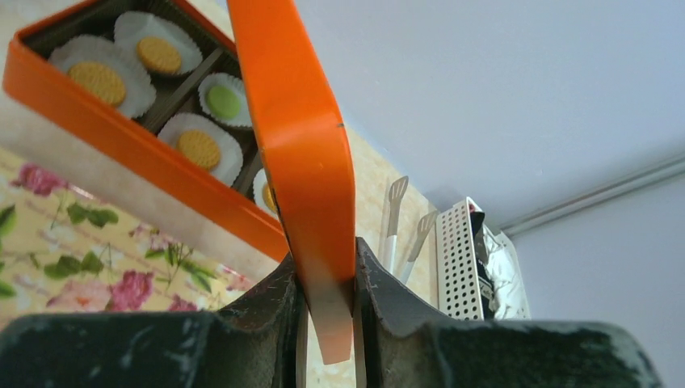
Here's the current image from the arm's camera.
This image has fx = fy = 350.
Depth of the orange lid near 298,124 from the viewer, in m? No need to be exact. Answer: 0.07 meters.
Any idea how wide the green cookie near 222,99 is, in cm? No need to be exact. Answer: 4 centimeters.
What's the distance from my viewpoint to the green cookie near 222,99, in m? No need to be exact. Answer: 0.44 meters.
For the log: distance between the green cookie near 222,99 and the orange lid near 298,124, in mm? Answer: 416 millimeters.
